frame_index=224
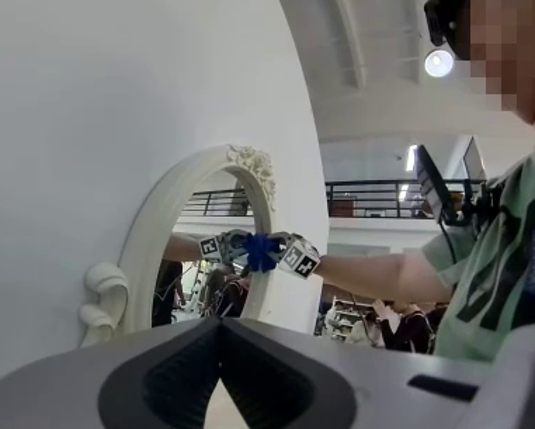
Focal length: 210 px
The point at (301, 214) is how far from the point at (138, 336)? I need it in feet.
3.8 ft.
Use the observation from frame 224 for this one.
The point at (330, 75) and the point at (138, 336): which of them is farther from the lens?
The point at (330, 75).
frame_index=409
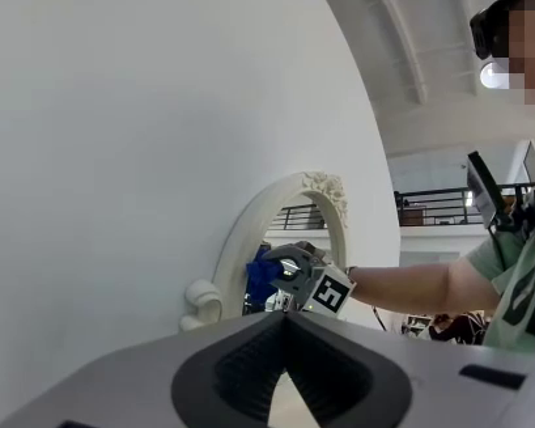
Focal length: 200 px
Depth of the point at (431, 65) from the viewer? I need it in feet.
10.3 ft.
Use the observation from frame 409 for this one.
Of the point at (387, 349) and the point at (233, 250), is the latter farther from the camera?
Yep.
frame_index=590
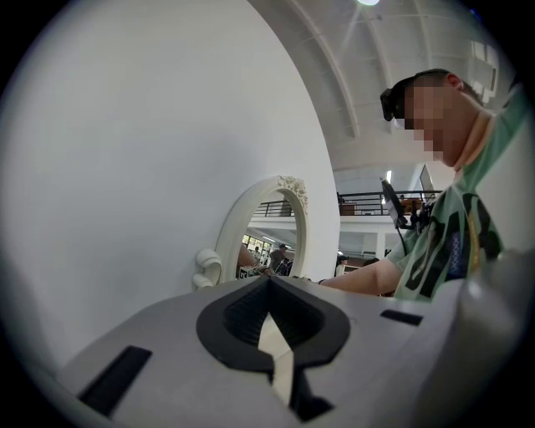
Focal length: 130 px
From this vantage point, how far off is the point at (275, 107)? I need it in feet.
1.8 ft.
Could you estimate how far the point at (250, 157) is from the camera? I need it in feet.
1.4 ft.
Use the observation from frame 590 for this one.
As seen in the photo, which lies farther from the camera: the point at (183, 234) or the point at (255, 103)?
The point at (255, 103).
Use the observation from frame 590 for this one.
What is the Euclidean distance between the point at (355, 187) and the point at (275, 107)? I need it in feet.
20.5 ft.
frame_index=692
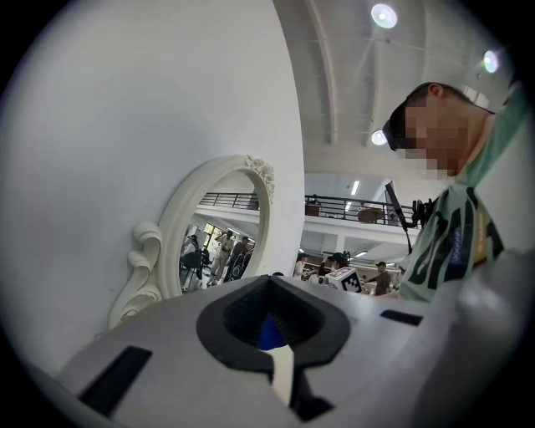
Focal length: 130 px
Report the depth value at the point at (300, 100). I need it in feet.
11.9 ft.
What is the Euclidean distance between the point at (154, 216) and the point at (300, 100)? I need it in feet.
18.5 ft.
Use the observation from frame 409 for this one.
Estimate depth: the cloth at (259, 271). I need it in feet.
1.2 ft.
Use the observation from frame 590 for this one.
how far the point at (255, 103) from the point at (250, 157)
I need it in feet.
0.9 ft.
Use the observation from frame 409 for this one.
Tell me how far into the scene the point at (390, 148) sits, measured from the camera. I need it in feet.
16.7 ft.
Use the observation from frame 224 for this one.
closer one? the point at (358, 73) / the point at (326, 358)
The point at (326, 358).
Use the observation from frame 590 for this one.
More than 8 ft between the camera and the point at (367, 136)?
Yep.
